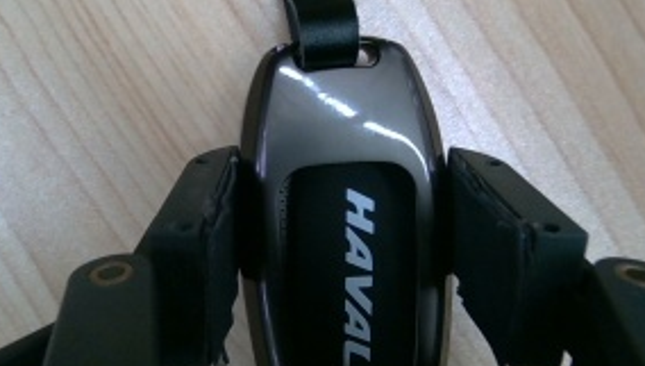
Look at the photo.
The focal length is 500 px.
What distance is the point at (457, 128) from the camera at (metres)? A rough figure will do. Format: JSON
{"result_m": 0.11}
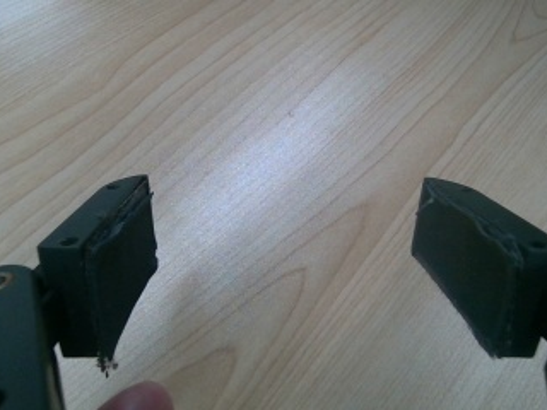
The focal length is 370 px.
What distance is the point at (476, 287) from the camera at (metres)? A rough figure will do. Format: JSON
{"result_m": 0.08}
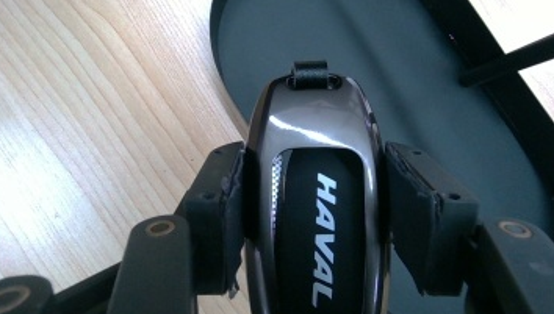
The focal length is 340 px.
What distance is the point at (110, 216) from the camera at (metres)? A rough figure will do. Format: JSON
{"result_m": 0.22}
